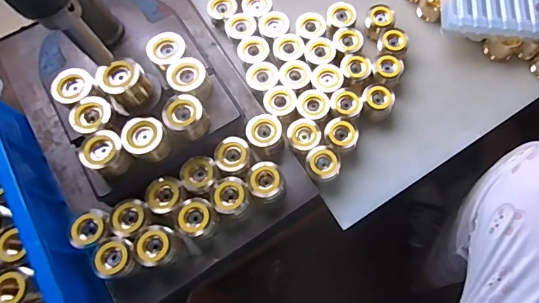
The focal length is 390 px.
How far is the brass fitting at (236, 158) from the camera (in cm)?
45.9
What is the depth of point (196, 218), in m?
0.41
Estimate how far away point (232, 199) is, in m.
0.43
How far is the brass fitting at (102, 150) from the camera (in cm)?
40.8
